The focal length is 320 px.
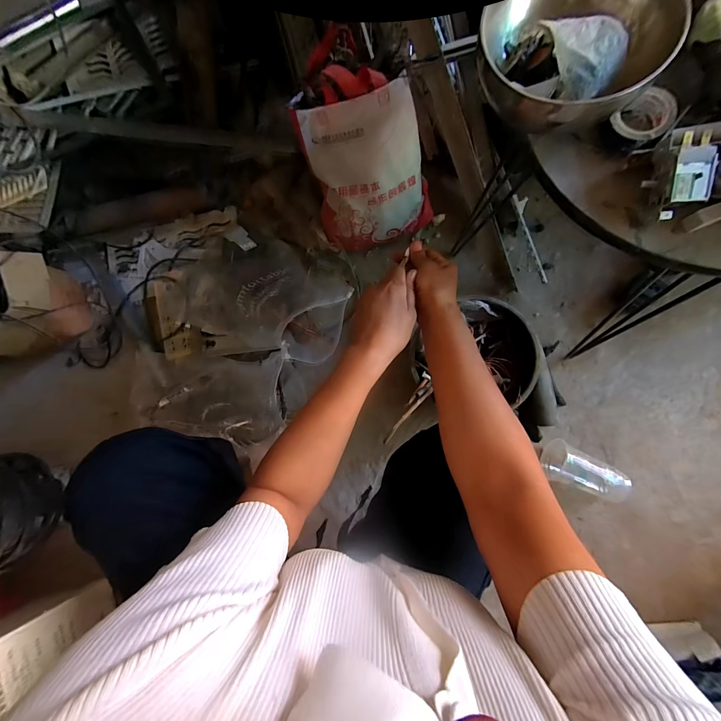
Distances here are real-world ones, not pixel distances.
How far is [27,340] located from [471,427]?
100.7 cm

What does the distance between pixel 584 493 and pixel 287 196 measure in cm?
97.6

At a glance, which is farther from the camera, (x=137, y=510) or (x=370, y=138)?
(x=370, y=138)

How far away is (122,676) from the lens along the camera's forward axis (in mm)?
132

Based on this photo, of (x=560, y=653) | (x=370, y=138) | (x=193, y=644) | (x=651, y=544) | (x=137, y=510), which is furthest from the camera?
(x=651, y=544)

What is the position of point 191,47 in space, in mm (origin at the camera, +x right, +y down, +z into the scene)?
(-397, -734, 746)

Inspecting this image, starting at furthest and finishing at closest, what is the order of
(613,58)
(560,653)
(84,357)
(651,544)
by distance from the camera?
(84,357), (651,544), (613,58), (560,653)

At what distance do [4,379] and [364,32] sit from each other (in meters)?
1.274

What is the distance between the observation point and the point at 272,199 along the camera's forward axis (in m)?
0.829

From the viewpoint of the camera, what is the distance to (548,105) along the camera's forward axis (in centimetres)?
28.0

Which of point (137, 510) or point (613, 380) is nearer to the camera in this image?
point (137, 510)

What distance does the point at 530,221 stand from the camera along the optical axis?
0.742 metres

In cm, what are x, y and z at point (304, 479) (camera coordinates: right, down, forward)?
(-6.0, 12.7, 33.8)

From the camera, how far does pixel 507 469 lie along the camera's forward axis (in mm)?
305

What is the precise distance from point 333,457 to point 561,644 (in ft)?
0.765

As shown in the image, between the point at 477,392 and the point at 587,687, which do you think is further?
the point at 477,392

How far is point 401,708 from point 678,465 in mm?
812

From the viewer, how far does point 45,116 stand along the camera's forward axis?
0.783 meters

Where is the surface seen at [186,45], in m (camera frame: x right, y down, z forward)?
(-0.405, -0.735, 0.744)

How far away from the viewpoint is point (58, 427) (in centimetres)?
92.2

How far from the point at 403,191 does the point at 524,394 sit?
1.488 ft

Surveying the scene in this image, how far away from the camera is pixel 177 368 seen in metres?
0.819

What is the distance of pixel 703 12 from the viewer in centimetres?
27.7
